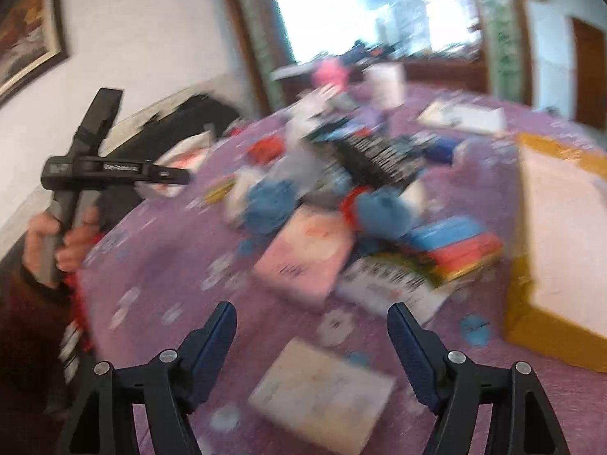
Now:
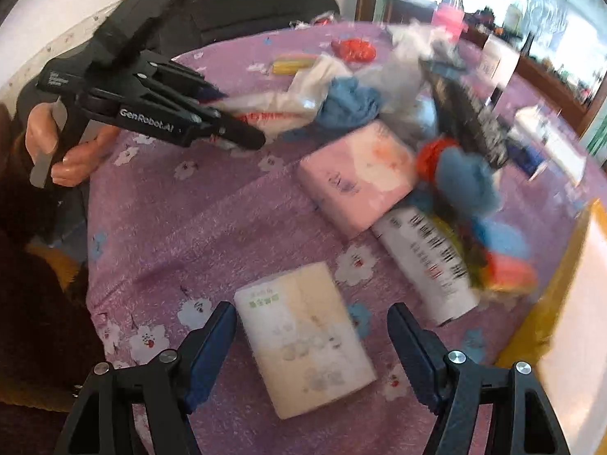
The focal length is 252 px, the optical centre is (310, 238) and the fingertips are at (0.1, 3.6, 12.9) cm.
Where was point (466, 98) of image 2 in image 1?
[350, 147]
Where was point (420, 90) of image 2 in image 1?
[323, 158]
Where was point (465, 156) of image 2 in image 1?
[371, 195]
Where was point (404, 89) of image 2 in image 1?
[309, 166]
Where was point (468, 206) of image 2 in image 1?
[390, 232]
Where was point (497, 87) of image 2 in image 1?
[384, 112]
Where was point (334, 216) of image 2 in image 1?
[299, 298]
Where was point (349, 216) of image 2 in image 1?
[310, 292]
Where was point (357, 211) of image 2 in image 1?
[314, 285]
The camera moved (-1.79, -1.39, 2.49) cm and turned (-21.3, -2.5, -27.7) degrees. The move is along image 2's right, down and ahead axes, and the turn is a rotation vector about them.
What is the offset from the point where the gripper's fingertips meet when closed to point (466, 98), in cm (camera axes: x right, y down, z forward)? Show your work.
In image 1: (350, 147)
Lens distortion: too large to triangulate
Estimated depth ≈ 12.3 cm
Right of the camera ≈ 10.2 cm
Down from the camera ≈ -9.1 cm
Offset = (right, down, depth) - fingertips = (10.2, -9.1, 12.3) - (0.1, 3.6, 12.9) = (10.1, -12.7, -0.6) cm
Between the fingers? no
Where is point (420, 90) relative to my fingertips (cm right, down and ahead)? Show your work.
In image 1: (323, 158)
Lens distortion: too large to triangulate
Estimated depth ≈ 17.0 cm
Right of the camera ≈ 9.2 cm
Down from the camera ≈ -12.4 cm
Offset = (right, down, depth) - fingertips = (9.2, -12.4, 17.0) - (0.1, 3.6, 12.9) = (9.1, -16.0, 4.1) cm
Between the fingers? no
